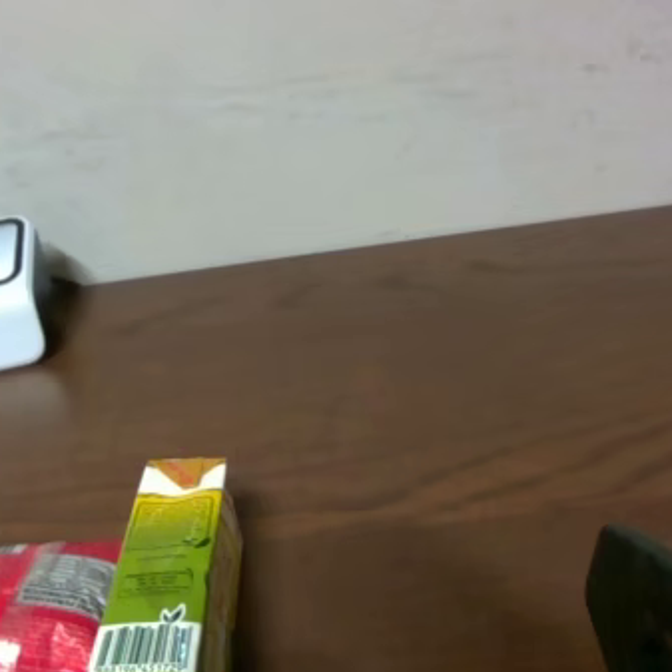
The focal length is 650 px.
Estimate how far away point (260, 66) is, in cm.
53.1
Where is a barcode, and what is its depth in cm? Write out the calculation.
Position in the image: (140, 649)
Edges: (96, 649), (196, 649)
Size in pixels = 196 - 96 = 100 px
Actual size ≈ 3.4 cm
Depth = focal length · actual size / size in pixels = 650 · 3.4 / 100 = 22.1 cm
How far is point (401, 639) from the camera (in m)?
0.266
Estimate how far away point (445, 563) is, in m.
0.294
